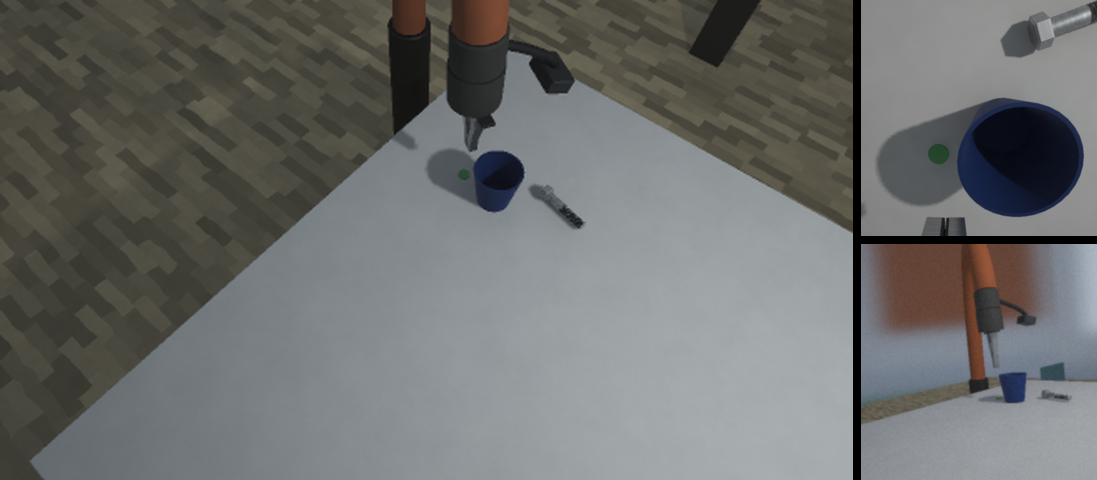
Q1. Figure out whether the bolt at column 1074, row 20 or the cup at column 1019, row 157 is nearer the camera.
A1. The bolt.

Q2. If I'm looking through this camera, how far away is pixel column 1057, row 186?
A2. Around 0.17 m.

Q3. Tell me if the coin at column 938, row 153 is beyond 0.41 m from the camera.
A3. No.

